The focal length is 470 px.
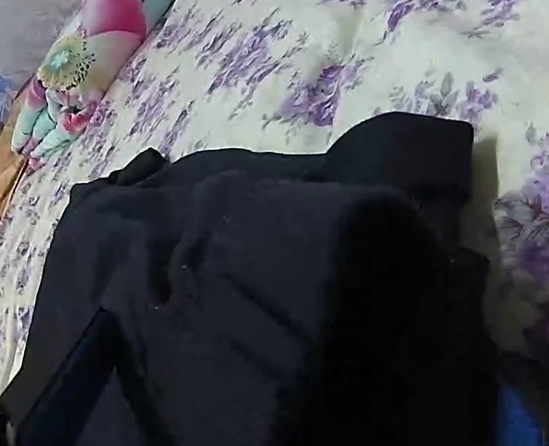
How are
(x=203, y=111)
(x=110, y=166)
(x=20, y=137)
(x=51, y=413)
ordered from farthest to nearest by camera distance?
1. (x=20, y=137)
2. (x=110, y=166)
3. (x=203, y=111)
4. (x=51, y=413)

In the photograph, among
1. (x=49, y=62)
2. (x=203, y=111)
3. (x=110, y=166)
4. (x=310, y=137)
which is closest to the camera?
(x=310, y=137)

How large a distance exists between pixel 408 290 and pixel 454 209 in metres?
0.04

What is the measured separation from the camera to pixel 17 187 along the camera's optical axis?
0.87m

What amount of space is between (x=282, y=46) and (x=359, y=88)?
102mm

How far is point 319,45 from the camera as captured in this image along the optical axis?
0.24m

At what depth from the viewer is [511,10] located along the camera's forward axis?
0.14 meters

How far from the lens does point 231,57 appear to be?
32.9cm

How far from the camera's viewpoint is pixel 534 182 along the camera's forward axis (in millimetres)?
107

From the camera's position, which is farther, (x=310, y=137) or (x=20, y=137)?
(x=20, y=137)

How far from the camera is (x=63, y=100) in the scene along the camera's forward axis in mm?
566

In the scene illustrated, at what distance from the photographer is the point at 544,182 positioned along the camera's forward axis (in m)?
0.10

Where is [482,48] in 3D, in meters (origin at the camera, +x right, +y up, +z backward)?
(0.073, 0.059, -0.143)

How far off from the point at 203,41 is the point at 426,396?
1.345ft

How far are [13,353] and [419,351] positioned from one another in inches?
17.39

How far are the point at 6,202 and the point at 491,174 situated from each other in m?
0.99

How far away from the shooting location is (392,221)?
89 mm

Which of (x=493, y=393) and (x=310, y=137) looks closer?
(x=493, y=393)

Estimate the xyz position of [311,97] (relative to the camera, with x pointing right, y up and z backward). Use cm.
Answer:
(1.8, 6.0, -21.8)

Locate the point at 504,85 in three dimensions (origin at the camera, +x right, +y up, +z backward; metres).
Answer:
(0.072, 0.042, -0.129)

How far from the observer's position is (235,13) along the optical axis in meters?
0.39

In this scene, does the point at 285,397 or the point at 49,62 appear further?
the point at 49,62

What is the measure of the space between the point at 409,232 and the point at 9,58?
140.3cm
